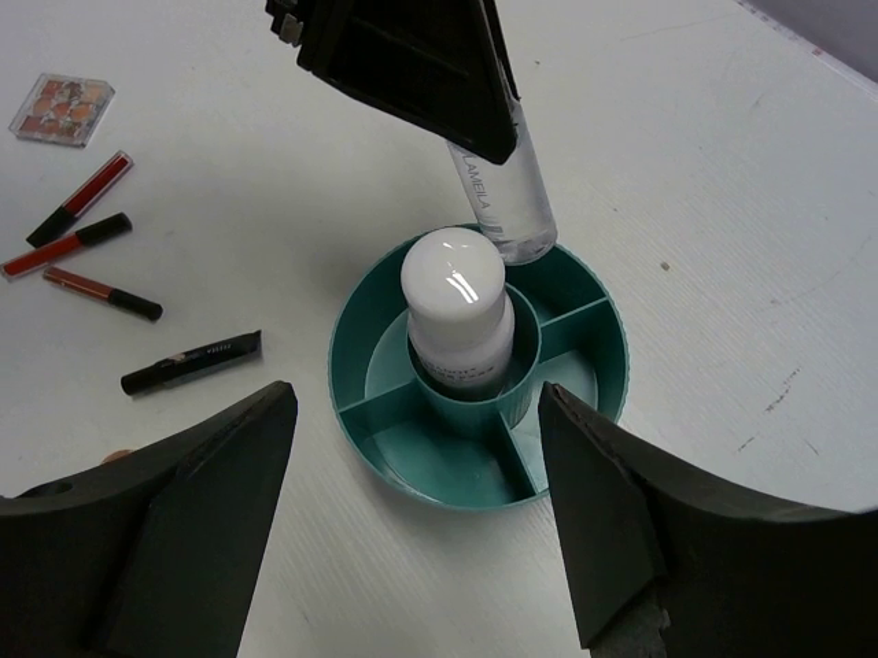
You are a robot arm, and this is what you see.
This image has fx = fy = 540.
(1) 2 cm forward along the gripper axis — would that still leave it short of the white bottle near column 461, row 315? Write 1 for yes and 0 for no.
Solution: 1
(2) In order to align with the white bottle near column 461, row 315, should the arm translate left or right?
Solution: right
